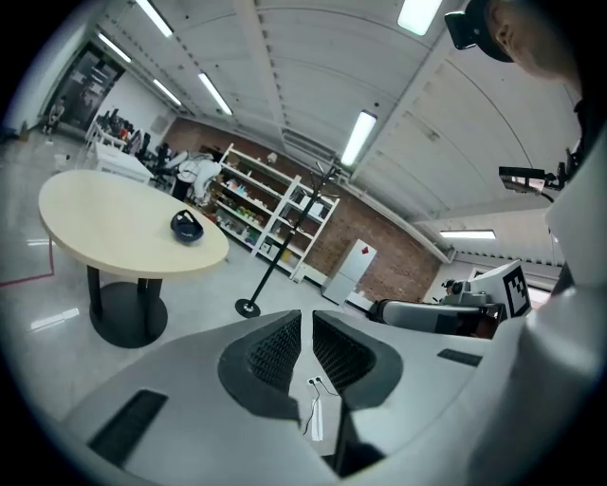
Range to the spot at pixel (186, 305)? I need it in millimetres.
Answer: 957mm.
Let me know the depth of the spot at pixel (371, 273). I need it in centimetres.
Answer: 361.6cm.
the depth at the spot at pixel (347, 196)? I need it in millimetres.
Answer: 3575mm.
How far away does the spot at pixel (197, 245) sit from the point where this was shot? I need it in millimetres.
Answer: 552mm.
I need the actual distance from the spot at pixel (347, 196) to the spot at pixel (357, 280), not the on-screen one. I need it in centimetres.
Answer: 212.8cm.
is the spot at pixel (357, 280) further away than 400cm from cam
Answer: No.
